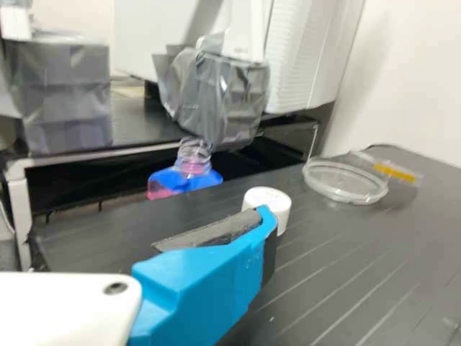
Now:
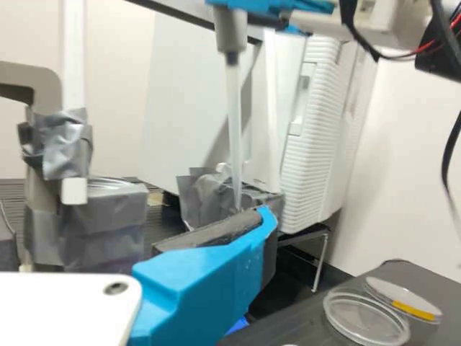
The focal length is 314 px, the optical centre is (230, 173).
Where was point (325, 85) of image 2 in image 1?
out of view
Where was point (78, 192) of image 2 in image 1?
[19, 26]
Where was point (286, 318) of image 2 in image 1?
[262, 179]
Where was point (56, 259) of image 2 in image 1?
[12, 111]
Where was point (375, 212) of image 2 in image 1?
[369, 103]
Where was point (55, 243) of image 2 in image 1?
[8, 93]
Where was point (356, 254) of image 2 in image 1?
[346, 149]
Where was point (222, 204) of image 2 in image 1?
[200, 76]
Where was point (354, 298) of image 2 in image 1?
[335, 166]
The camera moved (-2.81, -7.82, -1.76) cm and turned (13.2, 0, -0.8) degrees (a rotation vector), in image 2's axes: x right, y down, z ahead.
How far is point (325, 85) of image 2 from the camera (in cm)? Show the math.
Same point in image 1: out of view, so can't triangulate
Depth ≈ 49.0 cm
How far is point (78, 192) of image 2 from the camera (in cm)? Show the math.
Same point in image 1: (19, 26)
Lens distortion: small
Corrected for the turn = (19, 26) rotated by (-13.2, 0, 0.8) degrees = (36, 104)
Shift in y = 104 - 192 = -88 px
Pixels from centre = 104 - 173 = -69 px
Depth = (focal length · move down - pixels from centre · move ahead) / shift = (314 · (-7.82) - (-69) · (-1.76)) / (-88) = (-2455.48 - 121.44) / (-88) = -2576.92 / (-88) = 29.3 cm
